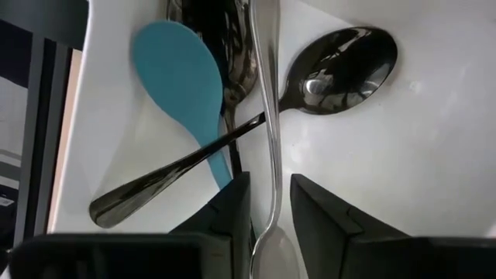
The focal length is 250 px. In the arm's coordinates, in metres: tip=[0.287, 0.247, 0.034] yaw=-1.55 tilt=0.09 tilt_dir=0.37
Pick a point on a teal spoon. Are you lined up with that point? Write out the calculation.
Teal spoon: at (173, 58)
Going straight down, the gripper lands at: (269, 155)
Gap right in the picture: about -0.044 m
Gap up in the picture: about 0.053 m
Picture right, in the arm's axes = (cos(yaw), sin(yaw)) = (cos(-1.55), sin(-1.55)) = (0.021, -1.000)
Picture up, in the arm's axes = (-sin(yaw), cos(yaw)) = (1.000, 0.021)
Move = gap right * picture right + gap up * picture up = -0.044 * (0.021, -1.000) + 0.053 * (1.000, 0.021) = (0.052, 0.045) m
Goal = tip + move = (0.287, 0.247) + (0.052, 0.045) = (0.339, 0.292) m
Distance to move = sqrt(0.052^2 + 0.045^2) = 0.069 m
Lined up (within 0.02 m)? 0.069 >= 0.02, so no
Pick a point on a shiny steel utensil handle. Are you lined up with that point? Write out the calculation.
Shiny steel utensil handle: at (112, 208)
Going straight down, the gripper lands at: (269, 155)
Gap right in the picture: about -0.078 m
Gap up in the picture: about -0.018 m
Picture right, in the arm's axes = (cos(yaw), sin(yaw)) = (cos(-1.55), sin(-1.55)) = (0.021, -1.000)
Picture up, in the arm's axes = (-sin(yaw), cos(yaw)) = (1.000, 0.021)
Move = gap right * picture right + gap up * picture up = -0.078 * (0.021, -1.000) + (-0.018) * (1.000, 0.021) = (-0.020, 0.078) m
Goal = tip + move = (0.287, 0.247) + (-0.020, 0.078) = (0.267, 0.325) m
Distance to move = sqrt((-0.020)^2 + 0.078^2) = 0.081 m
Lined up (within 0.02 m)? 0.081 >= 0.02, so no
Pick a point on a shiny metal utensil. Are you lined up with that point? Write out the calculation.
Shiny metal utensil: at (218, 18)
Going straight down, the gripper lands at: (269, 155)
Gap right in the picture: about -0.026 m
Gap up in the picture: about 0.072 m
Picture right, in the arm's axes = (cos(yaw), sin(yaw)) = (cos(-1.55), sin(-1.55)) = (0.021, -1.000)
Picture up, in the arm's axes = (-sin(yaw), cos(yaw)) = (1.000, 0.021)
Move = gap right * picture right + gap up * picture up = -0.026 * (0.021, -1.000) + 0.072 * (1.000, 0.021) = (0.071, 0.028) m
Goal = tip + move = (0.287, 0.247) + (0.071, 0.028) = (0.358, 0.275) m
Distance to move = sqrt(0.071^2 + 0.028^2) = 0.076 m
Lined up (within 0.02 m)? 0.076 >= 0.02, so no
